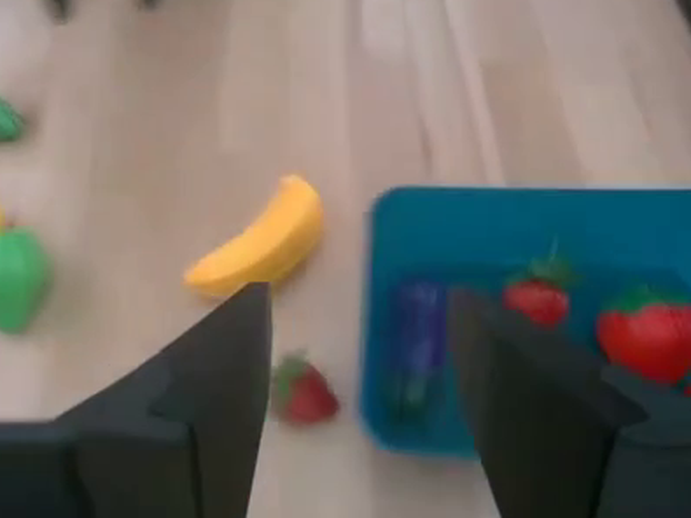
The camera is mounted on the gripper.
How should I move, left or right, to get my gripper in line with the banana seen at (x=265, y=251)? Left
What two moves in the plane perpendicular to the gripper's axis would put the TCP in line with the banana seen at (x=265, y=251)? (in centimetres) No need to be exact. Left by 3 cm; down by 7 cm
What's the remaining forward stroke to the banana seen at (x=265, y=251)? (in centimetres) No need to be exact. Approx. 20 cm
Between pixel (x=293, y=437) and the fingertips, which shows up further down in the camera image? Pixel (x=293, y=437)
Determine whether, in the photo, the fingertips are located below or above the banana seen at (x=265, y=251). Below
